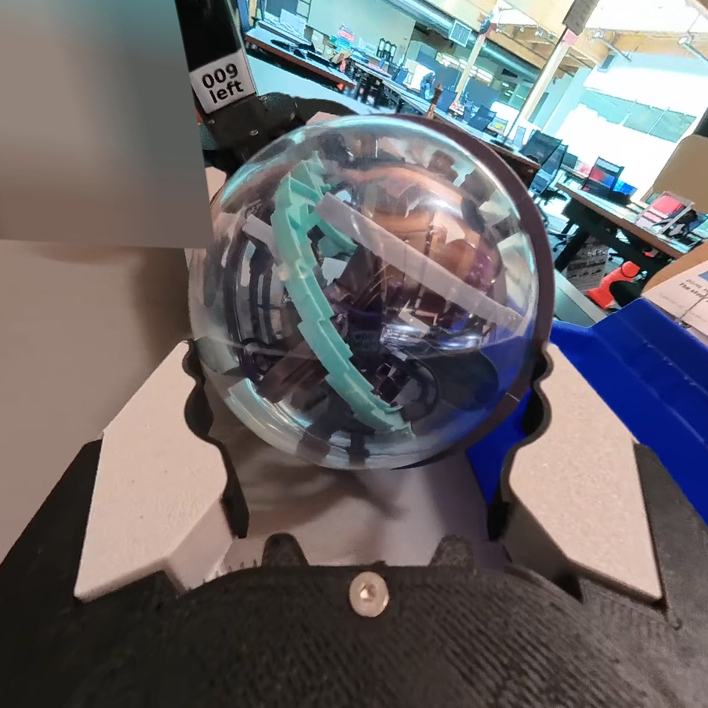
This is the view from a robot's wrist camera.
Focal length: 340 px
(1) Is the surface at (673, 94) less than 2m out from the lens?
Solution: nope
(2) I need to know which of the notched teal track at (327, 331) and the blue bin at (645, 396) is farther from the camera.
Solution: My answer is the blue bin.
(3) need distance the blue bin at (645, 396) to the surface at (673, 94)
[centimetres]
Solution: I get 706.4cm.
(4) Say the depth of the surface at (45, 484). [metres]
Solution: About 0.147m from the camera.
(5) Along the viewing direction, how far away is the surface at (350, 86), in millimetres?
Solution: It's roughly 2426mm from the lens.
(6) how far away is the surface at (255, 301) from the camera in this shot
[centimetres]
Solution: That's 11.4cm.
